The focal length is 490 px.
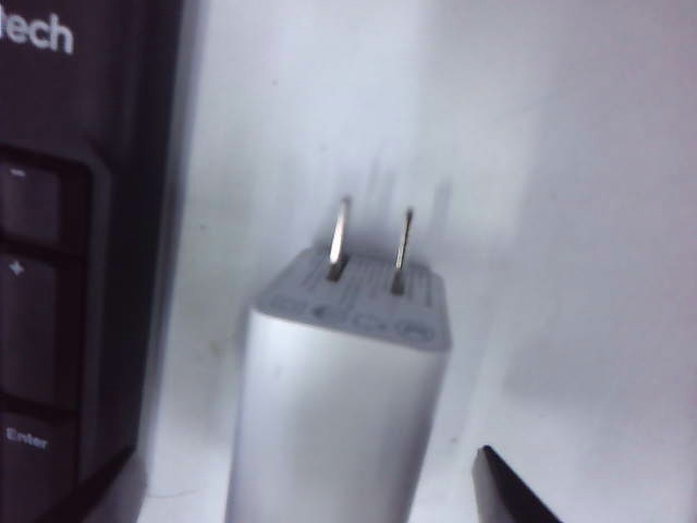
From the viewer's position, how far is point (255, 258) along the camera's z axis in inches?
4.60

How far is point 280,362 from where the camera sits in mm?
76

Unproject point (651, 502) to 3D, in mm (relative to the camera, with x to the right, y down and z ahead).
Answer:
(74, 61, 124)

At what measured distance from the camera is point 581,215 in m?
0.108

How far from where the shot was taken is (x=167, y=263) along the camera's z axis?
11.9cm

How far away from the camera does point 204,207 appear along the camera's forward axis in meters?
0.115

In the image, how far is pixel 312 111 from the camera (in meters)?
0.107

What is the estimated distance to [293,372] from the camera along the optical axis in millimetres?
76

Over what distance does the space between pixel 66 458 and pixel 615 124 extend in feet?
0.466

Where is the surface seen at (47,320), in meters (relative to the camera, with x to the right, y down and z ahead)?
(-0.065, 0.013, 0.105)

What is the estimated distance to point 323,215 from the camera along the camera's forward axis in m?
0.112

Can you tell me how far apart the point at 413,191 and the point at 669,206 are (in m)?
0.054

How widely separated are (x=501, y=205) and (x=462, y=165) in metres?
0.012

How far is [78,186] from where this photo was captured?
9.8 cm

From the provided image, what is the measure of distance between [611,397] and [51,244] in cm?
12.8

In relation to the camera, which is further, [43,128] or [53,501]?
[53,501]

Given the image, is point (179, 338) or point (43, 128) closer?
point (43, 128)

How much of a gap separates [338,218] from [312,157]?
15 millimetres

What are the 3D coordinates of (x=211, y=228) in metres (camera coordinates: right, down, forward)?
(-0.033, -0.007, 0.116)

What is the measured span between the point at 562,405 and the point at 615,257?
3.8 centimetres
